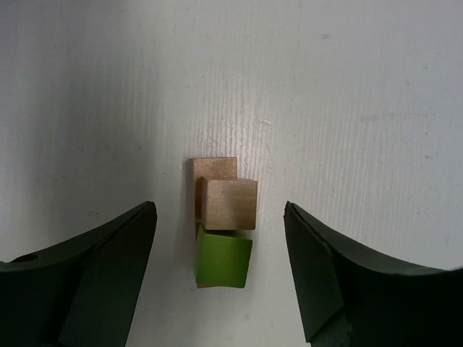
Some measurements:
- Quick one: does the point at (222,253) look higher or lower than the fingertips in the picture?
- lower
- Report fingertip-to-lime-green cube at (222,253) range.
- 0.024 m
